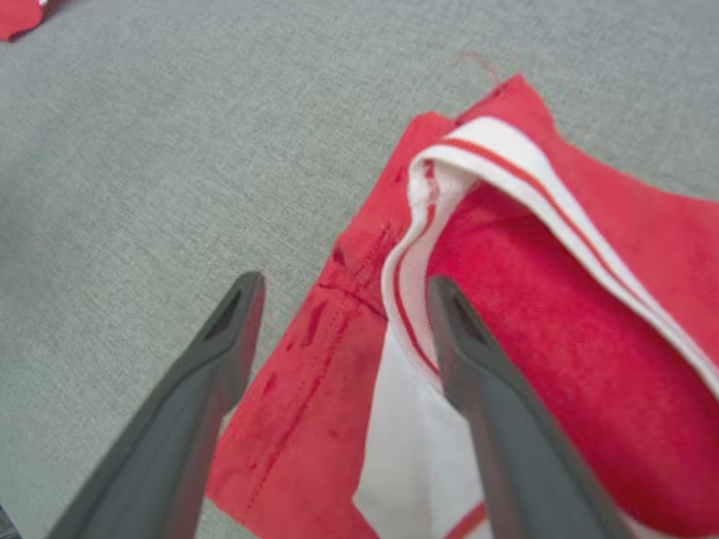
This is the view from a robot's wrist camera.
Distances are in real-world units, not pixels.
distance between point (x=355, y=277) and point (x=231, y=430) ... 7.0 centimetres
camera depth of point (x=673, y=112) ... 14.7 centimetres
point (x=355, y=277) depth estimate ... 14.8 centimetres
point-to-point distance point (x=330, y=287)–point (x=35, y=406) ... 15.8 centimetres
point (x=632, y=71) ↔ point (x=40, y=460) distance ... 29.7 centimetres
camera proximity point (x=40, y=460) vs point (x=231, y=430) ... point (x=231, y=430)
